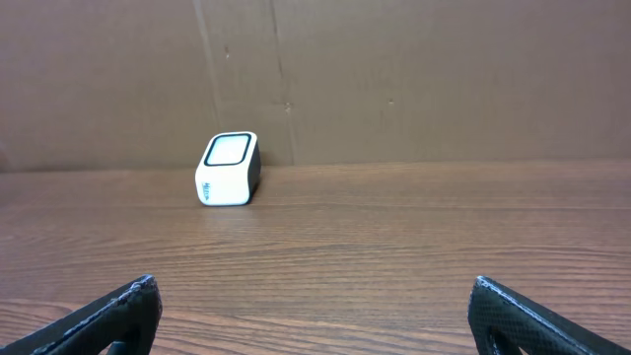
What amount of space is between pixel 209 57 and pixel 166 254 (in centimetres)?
37.4

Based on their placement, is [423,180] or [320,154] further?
[320,154]

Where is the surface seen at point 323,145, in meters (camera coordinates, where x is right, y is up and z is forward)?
(0.022, 0.061, 0.636)

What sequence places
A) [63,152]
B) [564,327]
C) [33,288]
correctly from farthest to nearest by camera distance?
[63,152]
[33,288]
[564,327]

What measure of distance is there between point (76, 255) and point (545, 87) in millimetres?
765

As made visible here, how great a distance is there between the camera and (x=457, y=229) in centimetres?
41.4

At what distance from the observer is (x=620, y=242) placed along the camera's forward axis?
36.1 cm

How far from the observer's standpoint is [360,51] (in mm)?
551

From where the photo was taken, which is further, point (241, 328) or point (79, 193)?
point (79, 193)

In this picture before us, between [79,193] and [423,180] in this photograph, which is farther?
[79,193]

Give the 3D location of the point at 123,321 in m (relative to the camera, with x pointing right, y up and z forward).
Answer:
(-0.047, -0.036, 0.078)

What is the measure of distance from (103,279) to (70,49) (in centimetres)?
52.4

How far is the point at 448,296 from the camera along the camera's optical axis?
0.318 metres

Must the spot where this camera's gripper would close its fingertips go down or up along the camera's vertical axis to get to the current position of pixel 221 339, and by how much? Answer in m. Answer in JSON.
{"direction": "down", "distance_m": 0.120}

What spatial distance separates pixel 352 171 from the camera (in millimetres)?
607

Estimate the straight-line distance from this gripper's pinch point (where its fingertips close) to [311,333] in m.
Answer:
0.230

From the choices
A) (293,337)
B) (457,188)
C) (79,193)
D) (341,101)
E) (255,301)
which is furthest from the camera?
(79,193)

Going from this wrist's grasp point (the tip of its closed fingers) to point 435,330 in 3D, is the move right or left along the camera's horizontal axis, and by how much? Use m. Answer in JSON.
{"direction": "right", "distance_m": 0.110}

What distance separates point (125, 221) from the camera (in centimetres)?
52.3

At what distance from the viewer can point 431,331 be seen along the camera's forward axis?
0.284 metres

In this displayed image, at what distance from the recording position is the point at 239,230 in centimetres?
46.4

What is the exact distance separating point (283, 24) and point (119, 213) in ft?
1.423

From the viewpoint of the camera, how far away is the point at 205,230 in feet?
1.552

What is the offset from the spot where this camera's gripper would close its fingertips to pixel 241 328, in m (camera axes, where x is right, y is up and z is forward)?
(-0.069, -0.113, 0.214)

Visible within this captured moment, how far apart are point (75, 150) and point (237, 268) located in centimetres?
63.3

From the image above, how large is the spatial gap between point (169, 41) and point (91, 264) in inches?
16.38

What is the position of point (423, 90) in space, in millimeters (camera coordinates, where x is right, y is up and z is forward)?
(194, 150, 558)
